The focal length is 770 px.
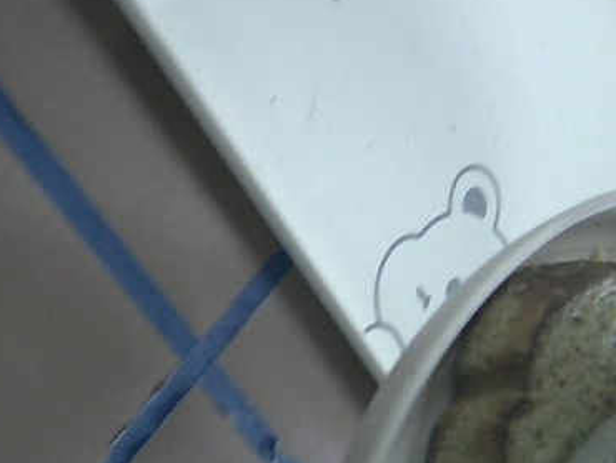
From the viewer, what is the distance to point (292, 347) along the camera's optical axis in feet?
0.941

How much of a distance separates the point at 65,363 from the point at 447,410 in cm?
12.1

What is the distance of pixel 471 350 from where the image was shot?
0.552ft

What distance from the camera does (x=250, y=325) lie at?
0.899ft

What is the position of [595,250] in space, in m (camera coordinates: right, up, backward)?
(0.076, -0.005, -0.212)

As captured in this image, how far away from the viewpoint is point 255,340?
276 millimetres

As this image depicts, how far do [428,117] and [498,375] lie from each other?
0.594ft

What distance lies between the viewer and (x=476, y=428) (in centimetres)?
16.0

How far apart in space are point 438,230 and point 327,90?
8.1 cm

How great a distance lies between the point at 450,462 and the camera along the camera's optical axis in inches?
6.35

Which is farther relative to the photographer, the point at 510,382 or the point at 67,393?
the point at 67,393

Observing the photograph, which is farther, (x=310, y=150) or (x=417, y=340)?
(x=310, y=150)

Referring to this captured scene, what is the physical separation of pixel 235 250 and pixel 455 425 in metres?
0.124

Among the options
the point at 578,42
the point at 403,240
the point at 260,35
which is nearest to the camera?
the point at 260,35

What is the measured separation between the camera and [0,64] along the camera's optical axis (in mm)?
216

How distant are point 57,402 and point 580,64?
0.297 m

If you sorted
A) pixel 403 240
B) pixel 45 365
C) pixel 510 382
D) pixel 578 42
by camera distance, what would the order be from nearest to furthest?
pixel 510 382 → pixel 45 365 → pixel 403 240 → pixel 578 42

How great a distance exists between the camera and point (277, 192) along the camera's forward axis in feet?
0.913

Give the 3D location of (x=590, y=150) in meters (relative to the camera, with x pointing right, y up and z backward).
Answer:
(0.140, 0.040, -0.402)

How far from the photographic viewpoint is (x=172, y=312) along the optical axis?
254 millimetres

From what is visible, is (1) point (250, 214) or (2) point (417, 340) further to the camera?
(1) point (250, 214)

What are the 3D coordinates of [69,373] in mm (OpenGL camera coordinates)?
(-73, -44, -231)

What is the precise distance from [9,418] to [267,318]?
9.7 cm
